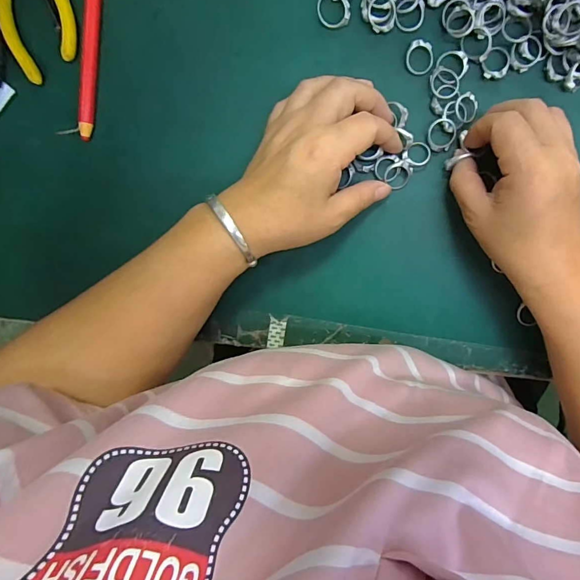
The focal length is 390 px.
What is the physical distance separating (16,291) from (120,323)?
0.136m

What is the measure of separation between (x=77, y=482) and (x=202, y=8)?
29.3cm

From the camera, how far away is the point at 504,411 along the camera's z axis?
0.674ft

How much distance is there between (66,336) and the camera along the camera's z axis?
24.5 centimetres

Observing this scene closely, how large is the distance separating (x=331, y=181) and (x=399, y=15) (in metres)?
0.135

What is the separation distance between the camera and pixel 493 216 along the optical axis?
227 mm

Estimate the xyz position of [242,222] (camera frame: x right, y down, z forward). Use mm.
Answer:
(-25, -41, 238)

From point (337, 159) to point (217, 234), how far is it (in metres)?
0.086

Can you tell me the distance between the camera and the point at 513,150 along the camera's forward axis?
0.206 metres

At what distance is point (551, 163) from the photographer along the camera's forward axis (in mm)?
198

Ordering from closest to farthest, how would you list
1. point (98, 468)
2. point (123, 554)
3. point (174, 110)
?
point (123, 554) → point (98, 468) → point (174, 110)

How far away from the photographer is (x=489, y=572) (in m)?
0.138

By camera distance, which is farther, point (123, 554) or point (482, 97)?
point (482, 97)

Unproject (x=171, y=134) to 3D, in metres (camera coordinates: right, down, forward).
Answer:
(-0.081, -0.113, 0.294)

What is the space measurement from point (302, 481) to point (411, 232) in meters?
0.196

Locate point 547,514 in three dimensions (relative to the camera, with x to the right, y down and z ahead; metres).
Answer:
(0.119, 0.103, 0.163)

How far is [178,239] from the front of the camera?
24.6 cm

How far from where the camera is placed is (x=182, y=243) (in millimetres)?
244

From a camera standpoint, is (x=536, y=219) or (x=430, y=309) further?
(x=430, y=309)

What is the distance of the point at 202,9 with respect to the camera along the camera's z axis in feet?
0.911

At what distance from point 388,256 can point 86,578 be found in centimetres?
24.2

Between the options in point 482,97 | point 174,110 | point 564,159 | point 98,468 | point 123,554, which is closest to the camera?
point 123,554

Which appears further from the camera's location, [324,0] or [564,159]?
[324,0]
